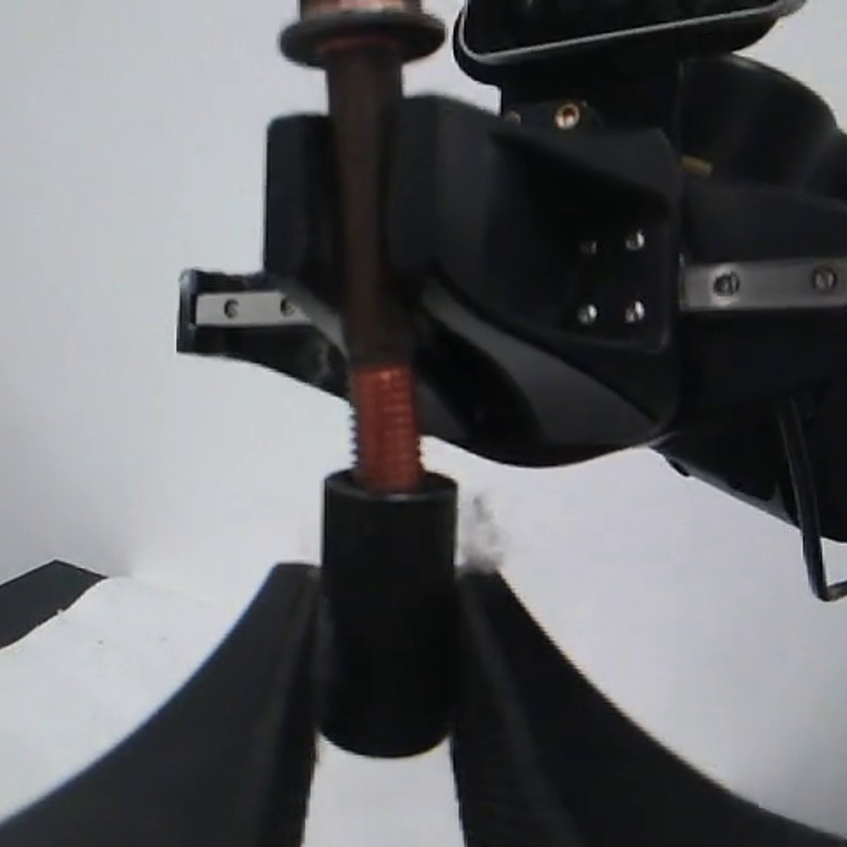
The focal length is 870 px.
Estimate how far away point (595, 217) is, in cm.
13.7
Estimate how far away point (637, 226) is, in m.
0.135
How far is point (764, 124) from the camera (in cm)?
17.8
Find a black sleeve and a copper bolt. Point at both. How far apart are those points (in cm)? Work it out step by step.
Black sleeve: at (392, 609), depth ≈ 10.3 cm
Copper bolt: at (367, 267), depth ≈ 10.2 cm
Gap across the image ≈ 4.1 cm
Depth gap = 10.3 - 10.2 = 0.1 cm
Straight-line distance = √(gap across the image² + depth gap²) = √(4.1² + 0.1²) = 4.1 cm
